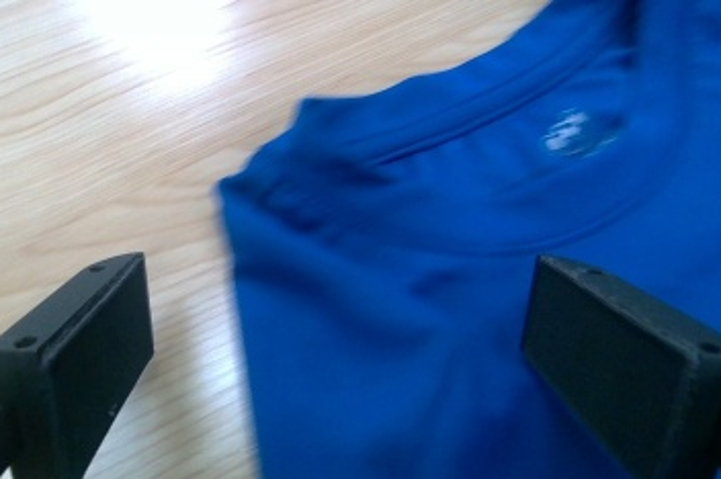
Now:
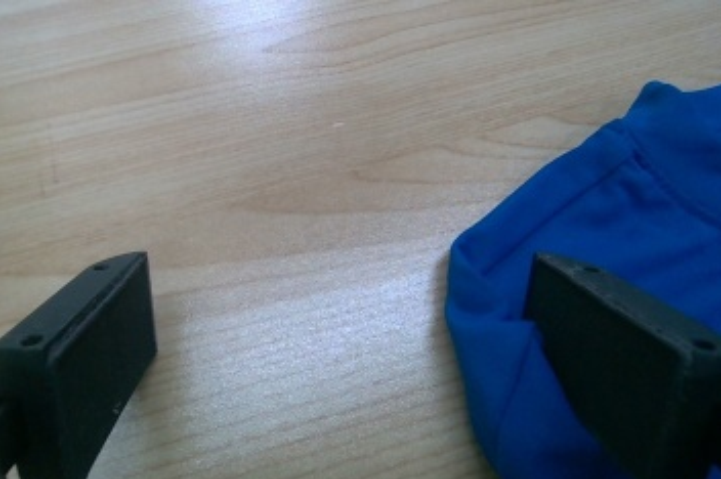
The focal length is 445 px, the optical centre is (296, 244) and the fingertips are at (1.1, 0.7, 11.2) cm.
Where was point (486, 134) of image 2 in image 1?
[169, 177]
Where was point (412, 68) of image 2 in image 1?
[102, 119]
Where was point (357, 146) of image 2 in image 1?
[33, 217]
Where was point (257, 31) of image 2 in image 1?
out of view
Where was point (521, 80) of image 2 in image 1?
[211, 112]
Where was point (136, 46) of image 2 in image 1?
out of view
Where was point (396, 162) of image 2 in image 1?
[71, 228]
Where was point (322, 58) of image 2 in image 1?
[13, 123]
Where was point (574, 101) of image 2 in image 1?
[262, 125]
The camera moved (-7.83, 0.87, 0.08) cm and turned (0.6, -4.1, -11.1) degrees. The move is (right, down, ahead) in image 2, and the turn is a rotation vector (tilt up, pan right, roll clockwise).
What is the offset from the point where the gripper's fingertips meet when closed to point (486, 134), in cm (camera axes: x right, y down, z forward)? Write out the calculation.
Same point in image 1: (169, 177)
Lens distortion: small
With the camera's turn undone = (169, 177) rotated by (-0.6, 4.1, 11.1) degrees = (217, 163)
Shift in x = 217 - 486 = -269 px
Pixels from centre = 217 - 296 = -79 px
Depth = (focal length × move right - pixels from centre × move ahead) / shift = (445 × (-7.83) - (-79) × 0.08) / (-269) = (-3484.35 - (-6.32)) / (-269) = -3478.03 / (-269) = 12.9 cm
Right of the camera = (x - centre x) × depth / focal length = (486 - 296) × 12.9 / 445 = 5.5 cm
Down from the camera = (y - centre y) × depth / focal length = (134 - 244) × 12.9 / 445 = -3.2 cm
Offset = (right, down, depth) - fingertips = (5.5, -3.2, 12.9) - (1.1, 0.7, 11.2) = (4.4, -3.9, 1.7) cm
Between the fingers? no
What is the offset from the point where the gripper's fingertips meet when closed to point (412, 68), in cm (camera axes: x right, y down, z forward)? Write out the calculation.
Same point in image 1: (102, 119)
Lens distortion: small
With the camera's turn undone = (102, 119) rotated by (-0.6, 4.1, 11.1) degrees = (165, 96)
Shift in x = 165 - 412 = -247 px
Pixels from centre = 165 - 296 = -131 px
Depth = (focal length × move right - pixels from centre × move ahead) / shift = (445 × (-7.83) - (-131) × 0.08) / (-247) = (-3484.35 - (-10.48)) / (-247) = -3473.87 / (-247) = 14.1 cm
Right of the camera = (x - centre x) × depth / focal length = (412 - 296) × 14.1 / 445 = 3.7 cm
Down from the camera = (y - centre y) × depth / focal length = (68 - 244) × 14.1 / 445 = -5.6 cm
Offset = (right, down, depth) - fingertips = (3.7, -5.6, 14.1) - (1.1, 0.7, 11.2) = (2.6, -6.3, 2.9) cm
Between the fingers? no
